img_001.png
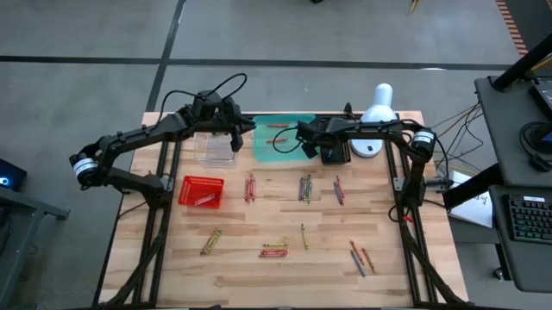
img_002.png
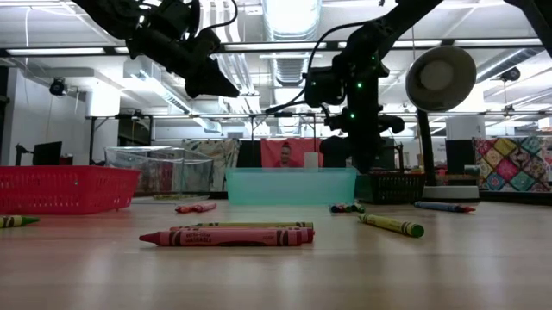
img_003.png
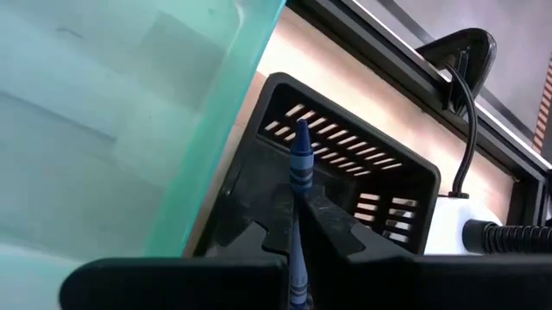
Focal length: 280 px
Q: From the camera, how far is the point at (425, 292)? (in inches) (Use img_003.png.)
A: 1.4 inches.
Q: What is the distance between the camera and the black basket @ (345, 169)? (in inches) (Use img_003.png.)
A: About 7.2 inches from the camera.
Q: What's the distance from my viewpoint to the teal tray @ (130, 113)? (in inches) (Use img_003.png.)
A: 5.7 inches from the camera.
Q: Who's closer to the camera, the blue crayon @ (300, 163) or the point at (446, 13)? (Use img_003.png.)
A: Closer: the blue crayon @ (300, 163)
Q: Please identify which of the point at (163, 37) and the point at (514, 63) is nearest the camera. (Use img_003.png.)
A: The point at (163, 37) sits closer.
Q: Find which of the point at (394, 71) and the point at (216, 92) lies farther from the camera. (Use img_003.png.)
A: The point at (394, 71) lies farther out.
